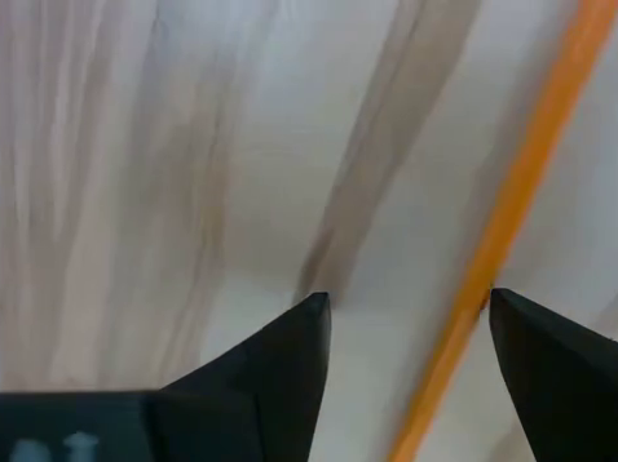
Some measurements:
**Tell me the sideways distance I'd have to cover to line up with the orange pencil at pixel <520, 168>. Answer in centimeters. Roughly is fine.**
Maybe 3 centimeters right.

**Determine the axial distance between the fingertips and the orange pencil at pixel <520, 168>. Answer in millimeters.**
Close to 6 millimeters.

